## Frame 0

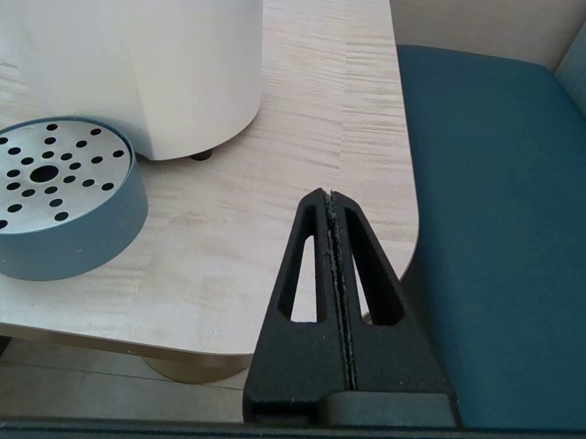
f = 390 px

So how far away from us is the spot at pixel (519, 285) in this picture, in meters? 0.630
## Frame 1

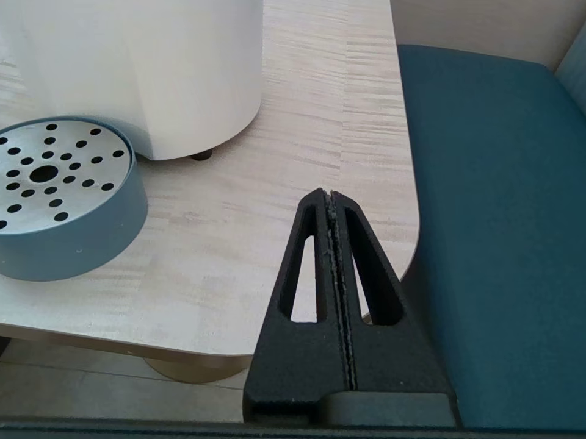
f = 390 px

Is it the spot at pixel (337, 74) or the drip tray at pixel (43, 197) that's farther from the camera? spot at pixel (337, 74)
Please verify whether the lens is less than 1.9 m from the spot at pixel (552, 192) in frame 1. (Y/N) Y
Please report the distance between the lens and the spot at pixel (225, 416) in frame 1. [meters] 0.907
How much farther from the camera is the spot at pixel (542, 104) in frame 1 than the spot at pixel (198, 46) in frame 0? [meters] 0.708
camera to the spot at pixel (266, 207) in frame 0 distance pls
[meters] 0.323
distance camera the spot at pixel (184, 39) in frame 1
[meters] 0.269
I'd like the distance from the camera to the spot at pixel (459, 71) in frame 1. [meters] 1.080
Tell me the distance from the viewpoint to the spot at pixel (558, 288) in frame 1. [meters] 0.629
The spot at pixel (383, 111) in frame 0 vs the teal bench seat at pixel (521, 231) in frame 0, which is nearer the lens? spot at pixel (383, 111) in frame 0
